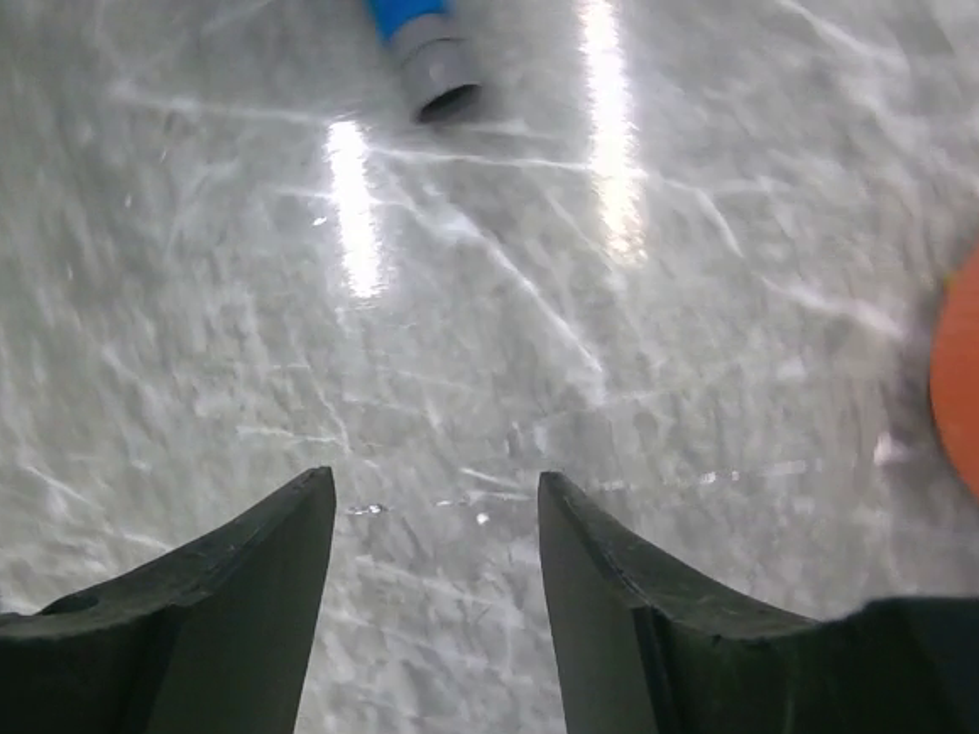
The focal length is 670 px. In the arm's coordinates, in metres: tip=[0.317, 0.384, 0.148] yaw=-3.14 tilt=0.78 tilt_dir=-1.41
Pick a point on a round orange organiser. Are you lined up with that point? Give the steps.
Round orange organiser: at (959, 334)
Where the gripper would land if lowered vertically: (496, 413)
Error right in the picture ≈ 0.152 m
Error up in the picture ≈ 0.033 m
Picture right, in the arm's axes = (cos(yaw), sin(yaw)) = (cos(-3.14), sin(-3.14)) = (-1.000, -0.002)
Picture up, in the arm's axes = (-sin(yaw), cos(yaw)) = (0.002, -1.000)
Move = error right × picture right + error up × picture up = 0.152 × (-1.000, -0.002) + 0.033 × (0.002, -1.000) = (-0.152, -0.033) m
Target = tip + move = (0.317, 0.384) + (-0.152, -0.033) = (0.165, 0.351) m
Distance to move = √((-0.152)² + (-0.033)²) = 0.156 m
Lined up (within 0.02 m)? 0.156 ≥ 0.02, so no
